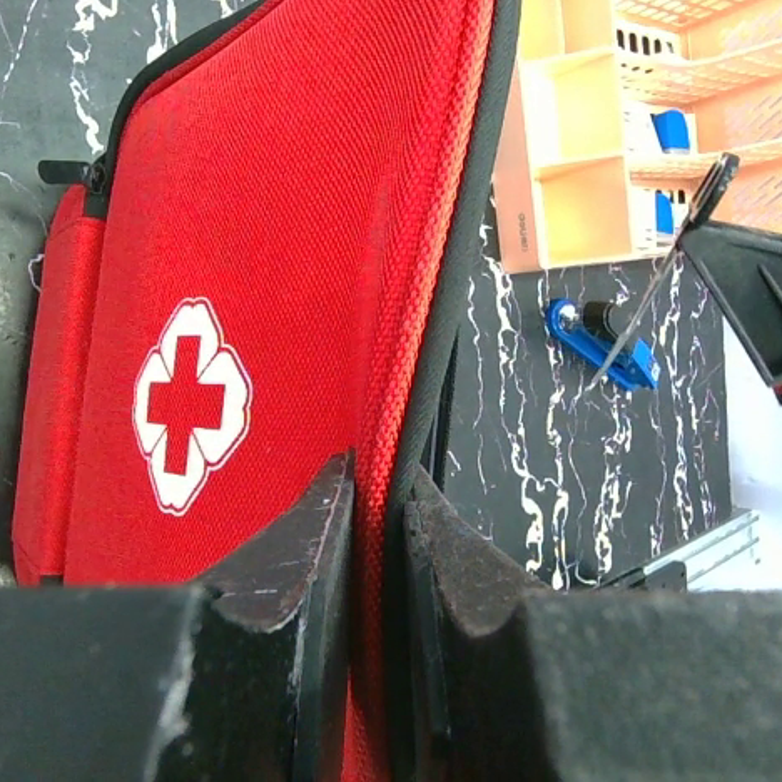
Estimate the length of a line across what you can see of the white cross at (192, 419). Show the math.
Actual size ≈ 6.0 cm
Endpoints: (192, 299), (192, 500)
Apparent size = 500 - 299 = 201 px
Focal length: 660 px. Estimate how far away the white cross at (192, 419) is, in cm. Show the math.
Distance = focal length × actual size / apparent size = 660 × 6.0 / 201 = 19.7 cm
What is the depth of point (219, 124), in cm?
20.1
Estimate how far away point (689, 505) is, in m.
0.77
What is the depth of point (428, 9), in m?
0.13
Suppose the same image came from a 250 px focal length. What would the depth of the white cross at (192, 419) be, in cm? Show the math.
Distance = focal length × actual size / apparent size = 250 × 6.0 / 201 = 7.5 cm
